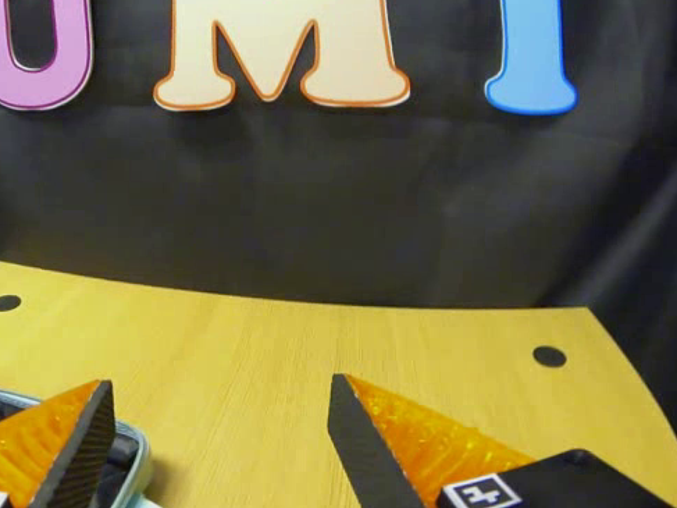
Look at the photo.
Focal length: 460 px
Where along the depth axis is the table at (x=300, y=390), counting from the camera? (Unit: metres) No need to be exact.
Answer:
~0.52 metres.
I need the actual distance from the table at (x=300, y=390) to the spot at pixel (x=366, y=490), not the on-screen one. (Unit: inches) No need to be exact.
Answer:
~17 inches.
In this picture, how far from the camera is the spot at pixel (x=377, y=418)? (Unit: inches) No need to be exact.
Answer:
~5 inches.
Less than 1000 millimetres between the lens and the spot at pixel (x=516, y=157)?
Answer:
Yep.
